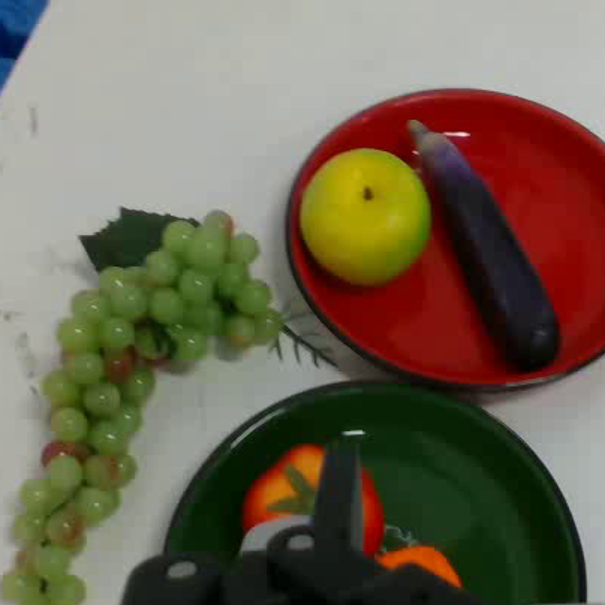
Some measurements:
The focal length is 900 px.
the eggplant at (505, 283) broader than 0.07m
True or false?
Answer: false
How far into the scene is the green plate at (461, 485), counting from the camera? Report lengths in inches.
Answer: I'd say 20.4in.
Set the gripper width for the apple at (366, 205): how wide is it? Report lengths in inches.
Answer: 3.2in
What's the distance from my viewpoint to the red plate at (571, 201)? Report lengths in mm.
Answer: I'd estimate 632mm.
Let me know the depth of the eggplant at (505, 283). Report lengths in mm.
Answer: I'd estimate 556mm.
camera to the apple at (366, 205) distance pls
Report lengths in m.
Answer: Looks like 0.547m.
